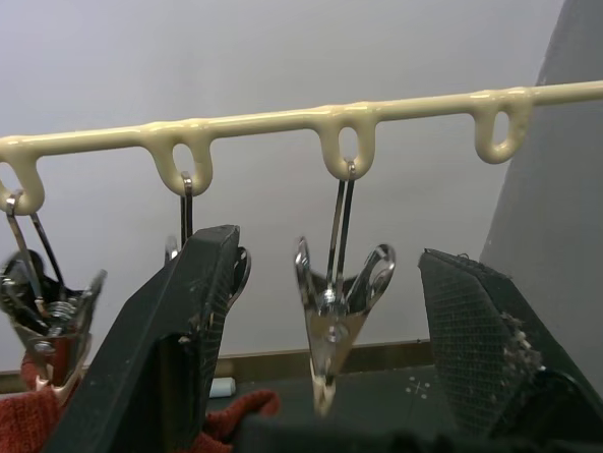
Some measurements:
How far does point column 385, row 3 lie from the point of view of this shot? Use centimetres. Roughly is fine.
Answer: roughly 62 centimetres
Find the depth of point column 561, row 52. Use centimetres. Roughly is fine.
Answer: roughly 68 centimetres
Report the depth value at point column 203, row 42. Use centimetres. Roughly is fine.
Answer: roughly 61 centimetres
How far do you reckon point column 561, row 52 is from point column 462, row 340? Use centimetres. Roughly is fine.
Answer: roughly 80 centimetres
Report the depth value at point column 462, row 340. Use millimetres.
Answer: roughly 83 millimetres
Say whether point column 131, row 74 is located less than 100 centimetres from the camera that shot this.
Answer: yes
